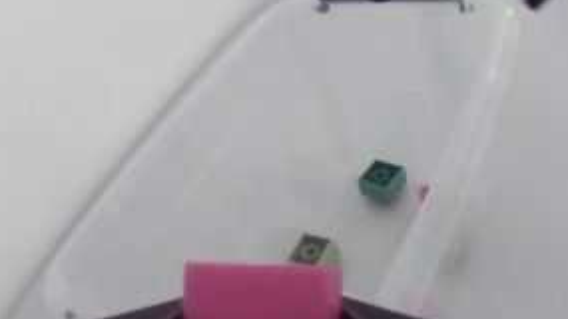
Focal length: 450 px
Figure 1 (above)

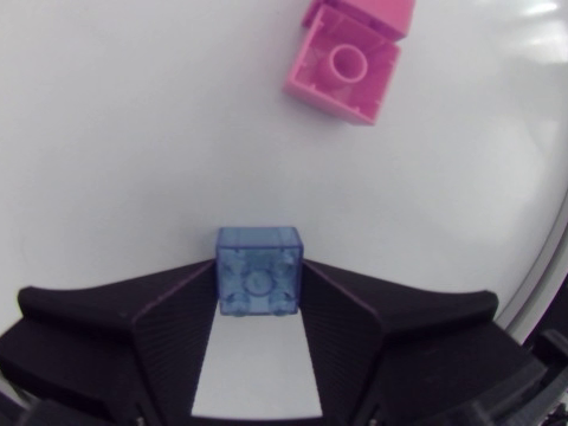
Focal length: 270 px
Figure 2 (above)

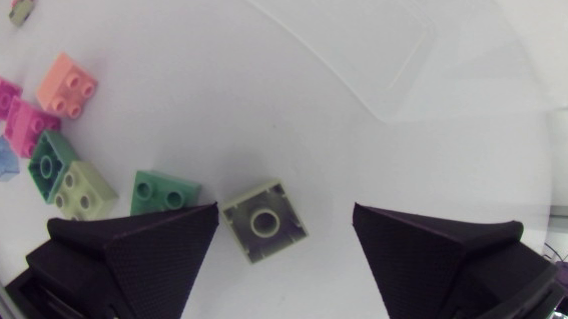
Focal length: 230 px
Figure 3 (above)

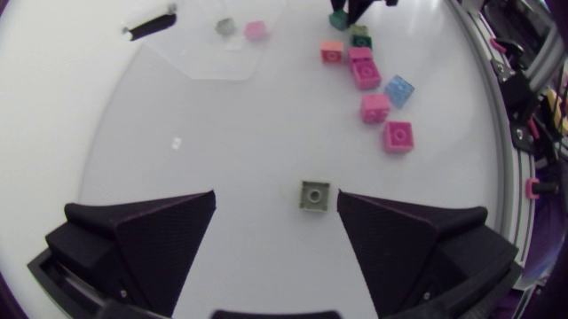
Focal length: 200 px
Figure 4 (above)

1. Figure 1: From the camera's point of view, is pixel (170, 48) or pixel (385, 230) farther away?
pixel (170, 48)
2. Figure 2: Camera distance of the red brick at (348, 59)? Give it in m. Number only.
0.078
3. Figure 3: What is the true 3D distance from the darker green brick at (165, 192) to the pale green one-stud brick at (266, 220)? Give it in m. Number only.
0.050
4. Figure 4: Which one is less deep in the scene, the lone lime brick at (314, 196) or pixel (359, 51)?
lone lime brick at (314, 196)
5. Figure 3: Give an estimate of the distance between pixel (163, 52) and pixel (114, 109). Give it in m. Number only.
0.046
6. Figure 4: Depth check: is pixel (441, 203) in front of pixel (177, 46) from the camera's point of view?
yes
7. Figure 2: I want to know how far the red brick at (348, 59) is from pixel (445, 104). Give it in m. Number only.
0.061
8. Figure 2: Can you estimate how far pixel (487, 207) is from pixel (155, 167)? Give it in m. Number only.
0.173
